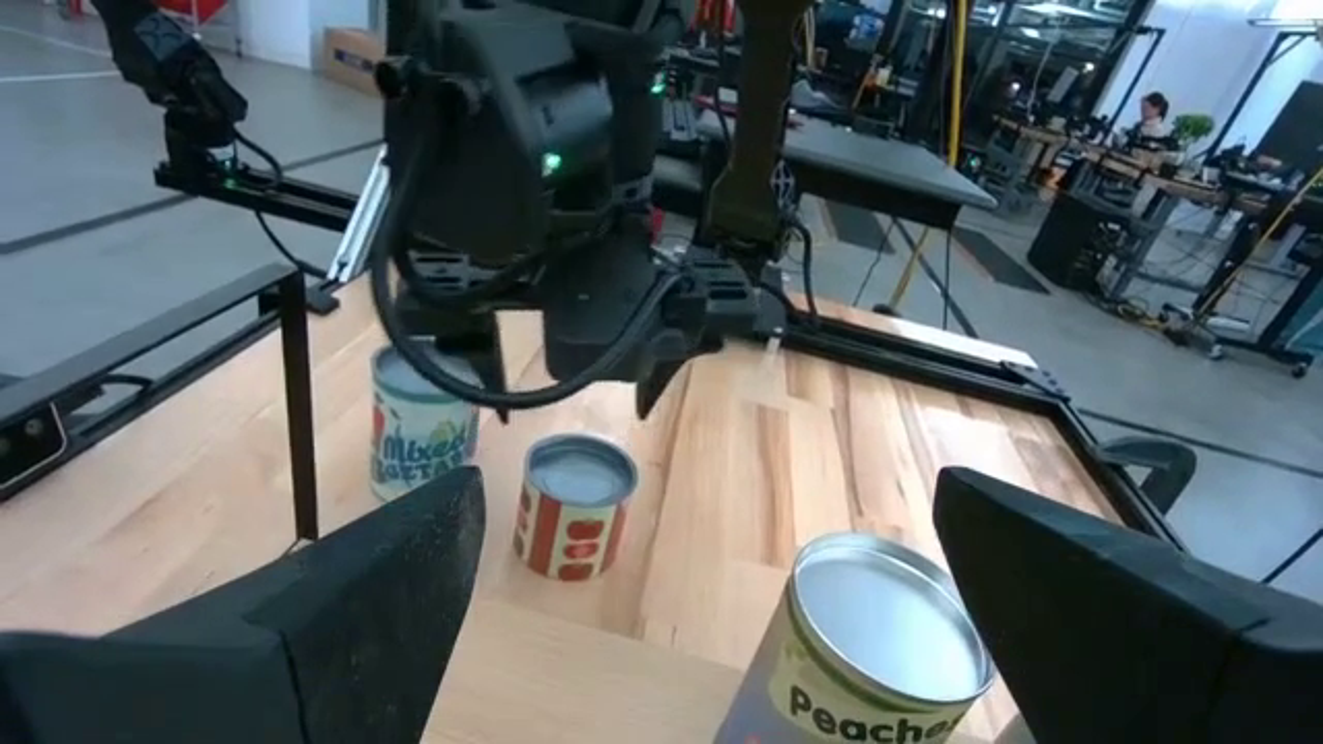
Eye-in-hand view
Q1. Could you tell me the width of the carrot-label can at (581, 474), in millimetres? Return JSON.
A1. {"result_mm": 57}

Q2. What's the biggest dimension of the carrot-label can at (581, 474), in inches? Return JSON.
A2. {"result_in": 3.3}

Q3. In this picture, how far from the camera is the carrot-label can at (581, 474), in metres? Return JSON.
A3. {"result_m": 0.384}

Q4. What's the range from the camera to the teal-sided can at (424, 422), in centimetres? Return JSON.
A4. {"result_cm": 37.9}

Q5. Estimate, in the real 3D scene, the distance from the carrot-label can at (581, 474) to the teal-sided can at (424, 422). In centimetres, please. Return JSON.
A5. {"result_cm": 9.4}

